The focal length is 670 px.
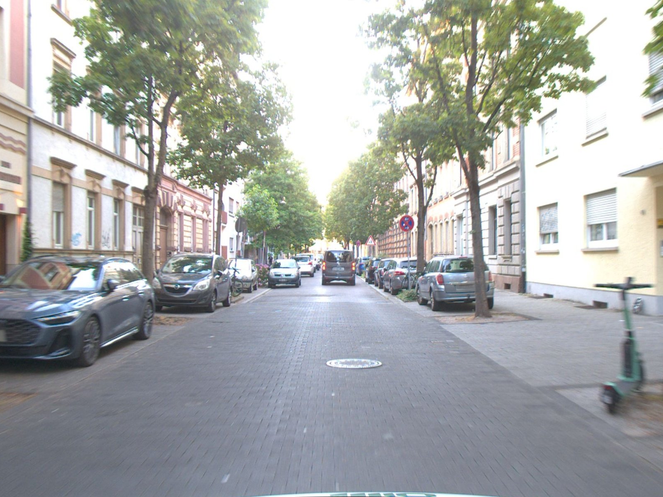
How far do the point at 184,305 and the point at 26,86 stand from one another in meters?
6.81

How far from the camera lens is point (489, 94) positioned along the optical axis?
1589 cm

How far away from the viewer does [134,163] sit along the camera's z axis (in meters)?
26.9

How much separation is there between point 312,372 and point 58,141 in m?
14.3

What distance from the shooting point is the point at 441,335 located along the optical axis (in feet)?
41.4

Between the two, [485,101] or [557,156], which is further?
[557,156]

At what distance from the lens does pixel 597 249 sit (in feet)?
57.0

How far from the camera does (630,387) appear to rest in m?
6.60

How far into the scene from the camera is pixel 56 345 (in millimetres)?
8755

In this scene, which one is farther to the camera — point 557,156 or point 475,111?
point 557,156

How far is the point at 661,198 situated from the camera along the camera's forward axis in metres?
14.3

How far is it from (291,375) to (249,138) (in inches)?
652

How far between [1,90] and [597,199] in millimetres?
15407

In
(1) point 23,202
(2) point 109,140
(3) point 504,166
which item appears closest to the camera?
(1) point 23,202

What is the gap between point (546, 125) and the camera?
77.9ft

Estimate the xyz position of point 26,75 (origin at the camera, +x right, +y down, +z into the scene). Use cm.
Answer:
(-794, -429, 1762)

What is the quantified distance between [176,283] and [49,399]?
1066 cm

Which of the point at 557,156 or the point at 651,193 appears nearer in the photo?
the point at 651,193

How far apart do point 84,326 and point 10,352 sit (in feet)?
3.07

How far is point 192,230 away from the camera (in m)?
39.1

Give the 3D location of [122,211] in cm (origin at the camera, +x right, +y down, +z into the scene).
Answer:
(-800, -138, 2589)

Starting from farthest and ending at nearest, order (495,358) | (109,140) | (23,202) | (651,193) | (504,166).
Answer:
(504,166)
(109,140)
(23,202)
(651,193)
(495,358)

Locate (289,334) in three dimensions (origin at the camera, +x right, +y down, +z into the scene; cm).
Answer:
(-77, 150, 1223)
